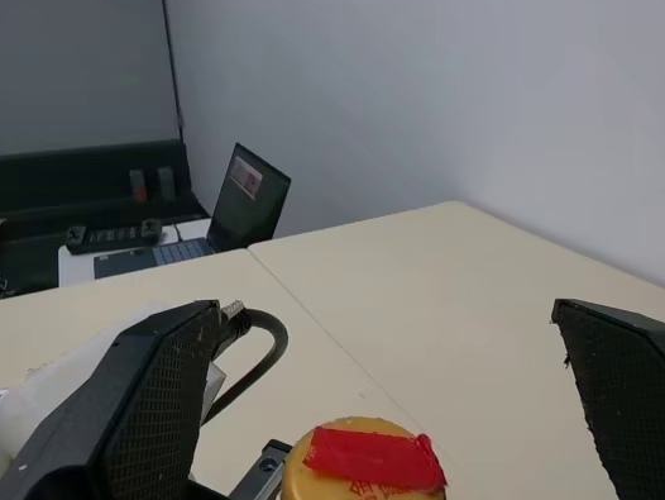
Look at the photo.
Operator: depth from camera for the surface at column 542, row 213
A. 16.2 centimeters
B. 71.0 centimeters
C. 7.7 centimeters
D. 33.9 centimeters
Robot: B
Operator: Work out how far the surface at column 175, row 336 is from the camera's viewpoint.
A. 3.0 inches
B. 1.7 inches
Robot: A
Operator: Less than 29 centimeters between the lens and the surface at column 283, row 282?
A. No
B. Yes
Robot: A
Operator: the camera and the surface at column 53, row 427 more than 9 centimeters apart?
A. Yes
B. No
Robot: B
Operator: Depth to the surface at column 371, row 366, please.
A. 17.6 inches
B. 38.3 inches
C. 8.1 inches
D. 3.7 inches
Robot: A
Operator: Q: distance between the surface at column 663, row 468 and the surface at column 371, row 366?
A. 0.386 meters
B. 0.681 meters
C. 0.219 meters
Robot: A
